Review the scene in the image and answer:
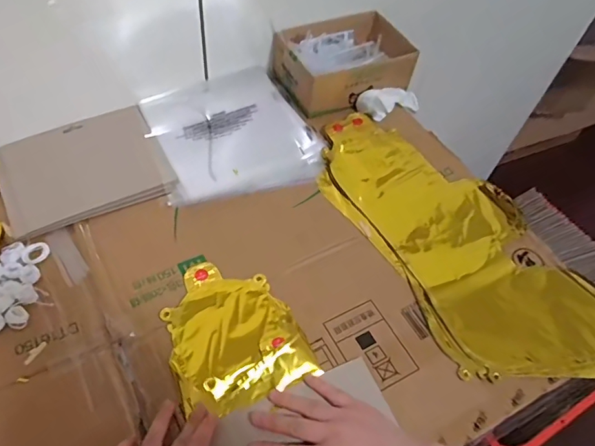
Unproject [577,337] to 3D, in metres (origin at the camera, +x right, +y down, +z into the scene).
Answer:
(0.312, 0.130, 0.529)

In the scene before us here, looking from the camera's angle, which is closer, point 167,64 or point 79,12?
point 79,12

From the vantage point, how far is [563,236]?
0.964 m

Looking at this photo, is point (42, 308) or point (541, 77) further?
point (541, 77)

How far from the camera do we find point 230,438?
1.364 ft

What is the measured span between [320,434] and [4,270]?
1.254 ft

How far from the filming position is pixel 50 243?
1.682 ft

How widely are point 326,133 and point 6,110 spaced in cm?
43.4

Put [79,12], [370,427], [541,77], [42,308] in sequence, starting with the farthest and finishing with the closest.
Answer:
[541,77]
[79,12]
[42,308]
[370,427]

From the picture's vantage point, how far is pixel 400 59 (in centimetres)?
72.0

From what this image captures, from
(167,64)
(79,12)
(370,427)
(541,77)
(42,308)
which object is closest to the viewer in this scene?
(370,427)

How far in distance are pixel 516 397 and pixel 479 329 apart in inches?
2.99

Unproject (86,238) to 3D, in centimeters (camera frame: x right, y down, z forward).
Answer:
(-25.3, 1.9, 52.4)

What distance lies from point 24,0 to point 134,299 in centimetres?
39.5

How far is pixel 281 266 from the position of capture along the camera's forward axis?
538mm

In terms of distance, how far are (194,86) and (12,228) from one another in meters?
0.338

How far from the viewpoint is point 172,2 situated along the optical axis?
1.986 feet

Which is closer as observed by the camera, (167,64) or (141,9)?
(141,9)

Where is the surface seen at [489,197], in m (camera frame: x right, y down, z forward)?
(0.257, -0.032, 0.638)

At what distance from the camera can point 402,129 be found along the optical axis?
712 mm

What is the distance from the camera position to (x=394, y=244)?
0.568 meters

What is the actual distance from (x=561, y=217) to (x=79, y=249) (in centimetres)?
90.3

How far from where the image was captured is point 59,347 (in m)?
0.447
